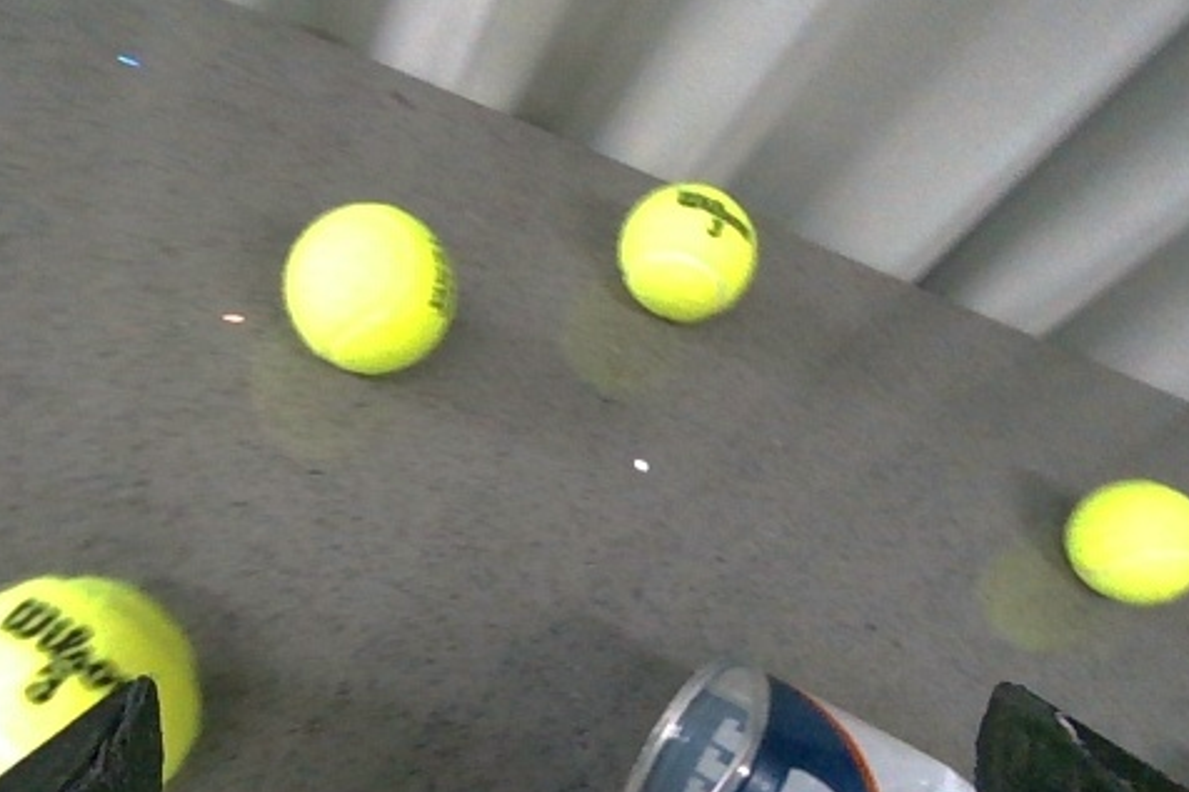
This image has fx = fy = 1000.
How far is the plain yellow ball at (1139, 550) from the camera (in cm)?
54.5
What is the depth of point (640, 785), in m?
0.344
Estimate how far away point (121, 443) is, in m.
0.361
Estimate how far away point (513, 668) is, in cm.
37.8
